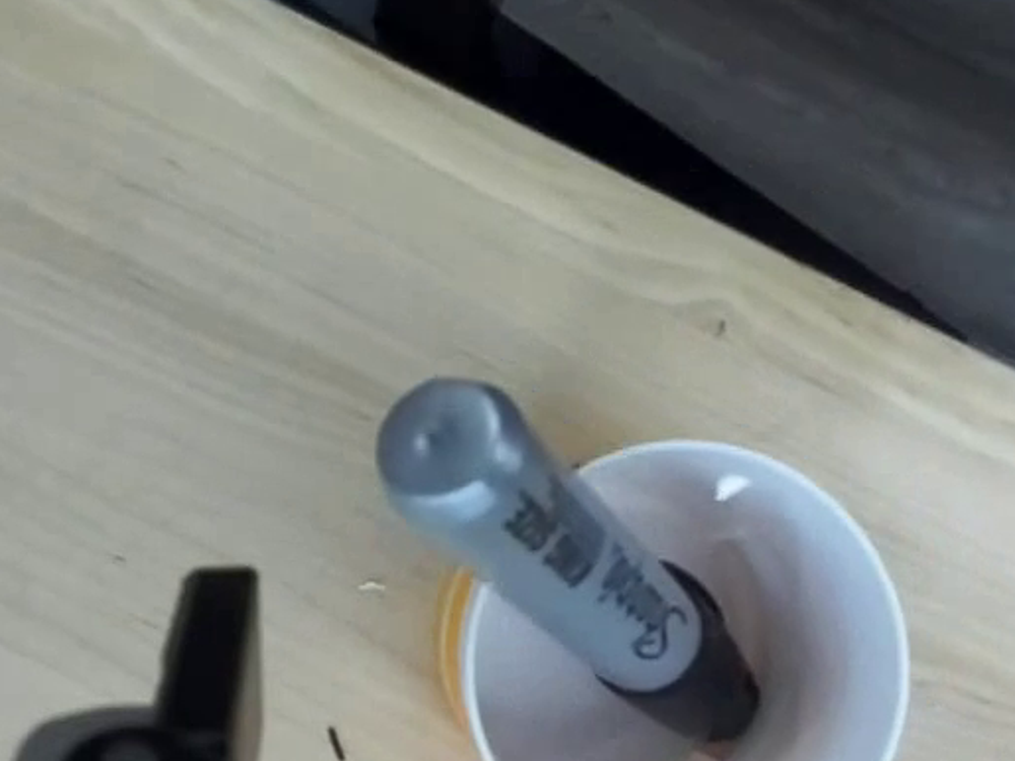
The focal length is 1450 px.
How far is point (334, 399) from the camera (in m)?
0.31
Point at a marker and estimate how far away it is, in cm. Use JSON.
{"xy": [483, 487], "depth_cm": 18.1}
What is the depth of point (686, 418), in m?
0.32
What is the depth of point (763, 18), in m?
1.23
